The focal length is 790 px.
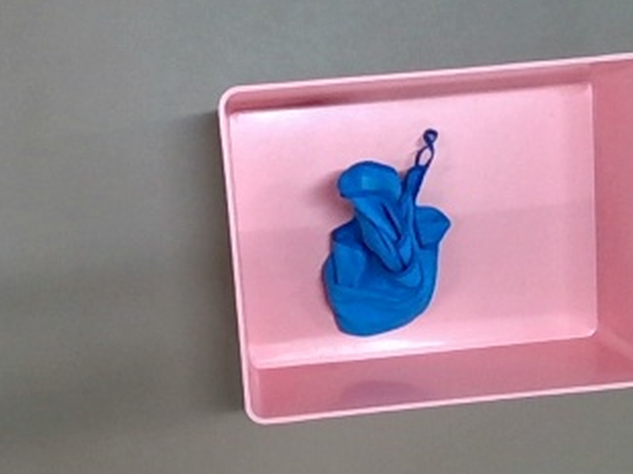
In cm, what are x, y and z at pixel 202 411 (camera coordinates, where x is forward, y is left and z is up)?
(66.4, 9.8, -15.0)

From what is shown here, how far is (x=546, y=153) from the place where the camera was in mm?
679

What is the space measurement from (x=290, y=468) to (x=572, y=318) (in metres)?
0.275

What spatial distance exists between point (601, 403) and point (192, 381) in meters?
0.356

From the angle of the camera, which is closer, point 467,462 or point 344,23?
point 344,23

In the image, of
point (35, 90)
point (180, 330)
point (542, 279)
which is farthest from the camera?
point (542, 279)

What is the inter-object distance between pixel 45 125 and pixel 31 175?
1.69 inches

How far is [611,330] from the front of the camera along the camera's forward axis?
0.691 metres

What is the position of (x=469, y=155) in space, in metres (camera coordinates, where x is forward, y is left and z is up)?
(0.670, -0.123, 0.067)

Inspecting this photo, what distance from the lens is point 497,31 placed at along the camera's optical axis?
25.92 inches

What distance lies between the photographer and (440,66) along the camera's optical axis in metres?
0.656

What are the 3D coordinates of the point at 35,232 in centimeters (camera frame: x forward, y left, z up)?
(62.3, 23.0, 0.3)

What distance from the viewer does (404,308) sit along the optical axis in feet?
2.159

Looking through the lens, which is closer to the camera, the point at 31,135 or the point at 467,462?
the point at 31,135

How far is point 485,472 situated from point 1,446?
42.2 cm

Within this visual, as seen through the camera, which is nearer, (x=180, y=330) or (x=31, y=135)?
(x=31, y=135)

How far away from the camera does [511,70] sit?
1.938ft

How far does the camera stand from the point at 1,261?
0.622m

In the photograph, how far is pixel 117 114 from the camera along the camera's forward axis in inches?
24.44

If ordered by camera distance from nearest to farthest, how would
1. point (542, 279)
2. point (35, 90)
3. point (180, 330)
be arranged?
point (35, 90) < point (180, 330) < point (542, 279)

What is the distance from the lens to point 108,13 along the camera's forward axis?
0.609m

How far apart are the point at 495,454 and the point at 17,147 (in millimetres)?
485

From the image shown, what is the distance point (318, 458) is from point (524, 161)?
12.02 inches
